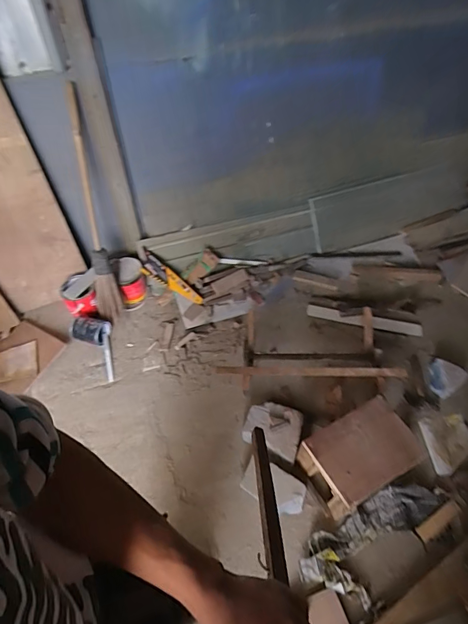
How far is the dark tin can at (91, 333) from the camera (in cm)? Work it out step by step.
Edges: (72, 324), (110, 335)
Actual size ≈ 17.4 cm
Size in the image = √((110 − 72)² + (335 − 324)²) = 40 px
Focal length ≈ 390 px
Depth = focal length × actual size / size in the image = 390 × 17.4 / 40 = 169.6 cm
